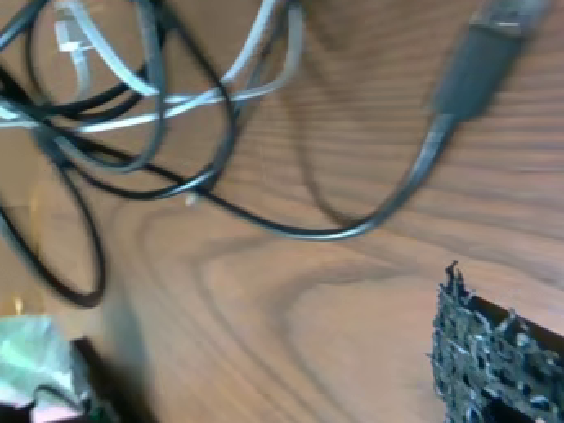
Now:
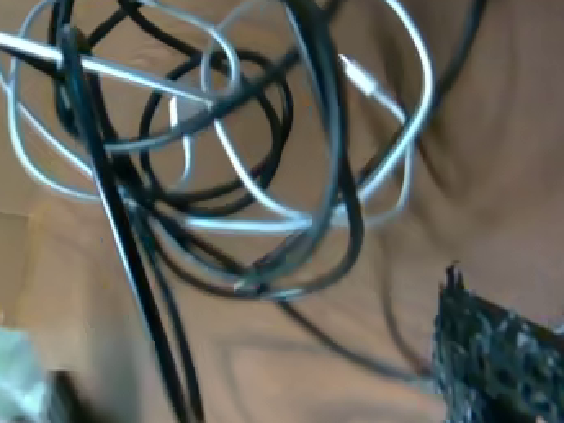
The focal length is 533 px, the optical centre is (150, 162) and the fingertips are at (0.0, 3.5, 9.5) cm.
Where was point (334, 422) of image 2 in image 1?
[287, 300]
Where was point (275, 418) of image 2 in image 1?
[244, 316]
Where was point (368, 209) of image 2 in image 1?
[256, 80]
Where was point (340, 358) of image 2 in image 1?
[281, 238]
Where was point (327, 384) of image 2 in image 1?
[275, 268]
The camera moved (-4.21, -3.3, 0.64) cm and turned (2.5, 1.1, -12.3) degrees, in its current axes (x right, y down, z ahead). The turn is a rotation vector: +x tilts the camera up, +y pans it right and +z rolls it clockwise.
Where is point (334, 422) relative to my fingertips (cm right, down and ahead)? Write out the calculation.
In image 1: (287, 300)
Lens distortion: small
With the camera's turn undone = (287, 300) rotated by (-2.5, -1.1, 12.3) degrees = (243, 350)
Disparity in x = 243 − 334 = -91 px
Pixels from centre = 243 − 150 = 93 px
Depth = (focal length × move right − pixels from centre × move ahead) / disparity = (533 × (-4.21) − 93 × 0.64) / (-91) = (-2243.93 − 59.52) / (-91) = -2303.45 / (-91) = 25.3 cm
Right of the camera ≈ 8.8 cm
Down from the camera ≈ 12.5 cm
Offset = (right, down, depth) − fingertips = (8.8, 12.5, 25.3) − (0.0, 3.5, 9.5) = (8.8, 9.0, 15.8) cm
Between the fingers? no
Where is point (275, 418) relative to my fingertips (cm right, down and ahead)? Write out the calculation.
In image 1: (244, 316)
Lens distortion: small
With the camera's turn undone = (244, 316) rotated by (-2.5, -1.1, 12.3) degrees = (197, 357)
Disparity in x = 197 − 275 = -78 px
Pixels from centre = 197 − 150 = 47 px
Depth = (focal length × move right − pixels from centre × move ahead) / disparity = (533 × (-4.21) − 47 × 0.64) / (-78) = (-2243.93 − 30.08) / (-78) = -2274.01 / (-78) = 29.2 cm
Right of the camera ≈ 6.9 cm
Down from the camera ≈ 14.2 cm
Offset = (right, down, depth) − fingertips = (6.9, 14.2, 29.2) − (0.0, 3.5, 9.5) = (6.9, 10.7, 19.7) cm
Between the fingers? no
